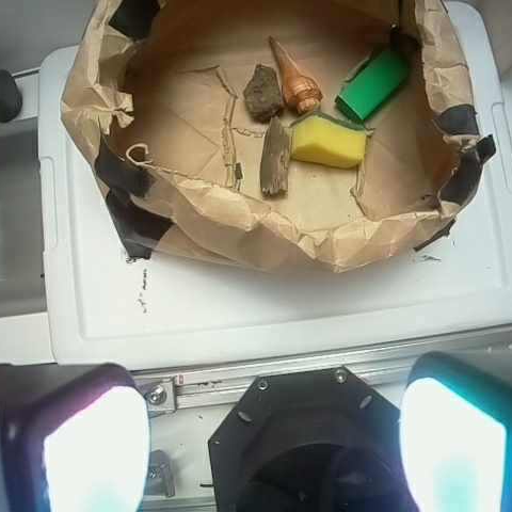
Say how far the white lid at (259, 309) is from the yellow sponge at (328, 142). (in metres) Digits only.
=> 0.142
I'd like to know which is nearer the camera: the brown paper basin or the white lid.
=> brown paper basin
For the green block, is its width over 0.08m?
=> no
